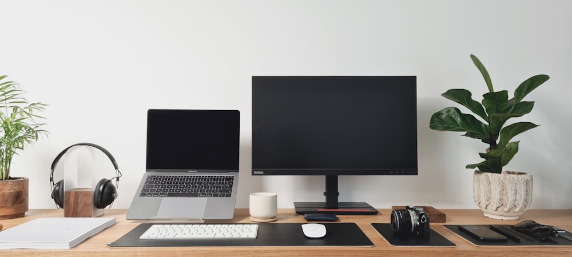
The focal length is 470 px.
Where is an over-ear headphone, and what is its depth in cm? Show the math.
Location: (100, 189)
Edges: (50, 178), (118, 185)
Span in the image = sqrt((118 - 50)**2 + (185 - 178)**2) = 68 px
Real span ~ 19.4 cm
Distance from the camera = focal length * real span / span in the image = 470 * 19.4 / 68 = 134.1 cm
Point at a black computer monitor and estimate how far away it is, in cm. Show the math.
Location: (334, 131)
Edges: (253, 129), (416, 131)
Span in the image = sqrt((416 - 253)**2 + (131 - 129)**2) = 163 px
Real span ~ 48.7 cm
Distance from the camera = focal length * real span / span in the image = 470 * 48.7 / 163 = 140.4 cm
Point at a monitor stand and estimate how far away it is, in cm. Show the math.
Location: (334, 203)
Edges: (294, 202), (377, 210)
Span in the image = sqrt((377 - 294)**2 + (210 - 202)**2) = 83 px
Real span ~ 25.2 cm
Distance from the camera = focal length * real span / span in the image = 470 * 25.2 / 83 = 142.7 cm
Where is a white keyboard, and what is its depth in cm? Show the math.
Location: (199, 232)
Edges: (141, 234), (257, 231)
Span in the image = sqrt((257 - 141)**2 + (234 - 231)**2) = 116 px
Real span ~ 28.2 cm
Distance from the camera = focal length * real span / span in the image = 470 * 28.2 / 116 = 114.3 cm
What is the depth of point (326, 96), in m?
1.393
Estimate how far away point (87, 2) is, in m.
1.517
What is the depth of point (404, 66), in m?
1.533
